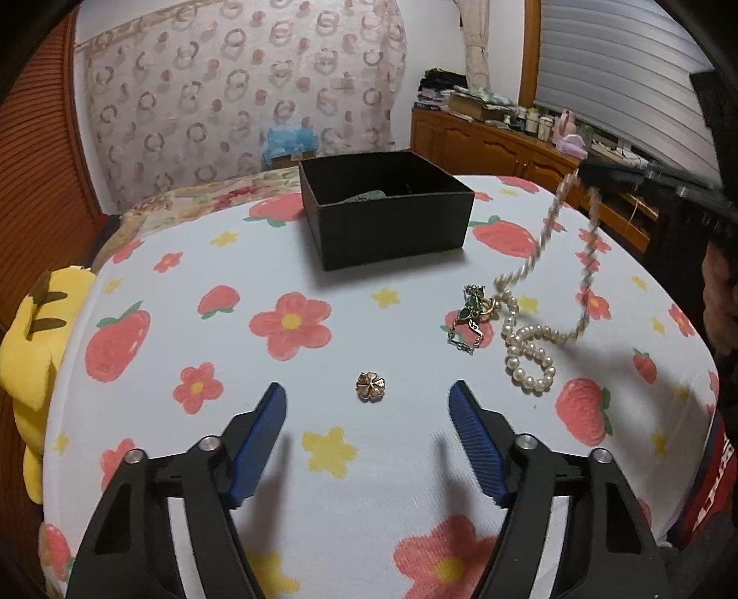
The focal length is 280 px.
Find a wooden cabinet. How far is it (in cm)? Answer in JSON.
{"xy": [508, 148], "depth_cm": 122.6}
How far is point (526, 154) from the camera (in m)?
1.14
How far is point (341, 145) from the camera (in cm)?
184.7
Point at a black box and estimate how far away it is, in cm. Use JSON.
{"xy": [388, 208], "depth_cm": 19.2}
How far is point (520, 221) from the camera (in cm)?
29.4
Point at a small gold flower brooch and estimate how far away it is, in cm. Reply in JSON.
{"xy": [370, 386], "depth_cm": 14.8}
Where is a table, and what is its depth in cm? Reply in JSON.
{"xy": [154, 422], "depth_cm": 12.5}
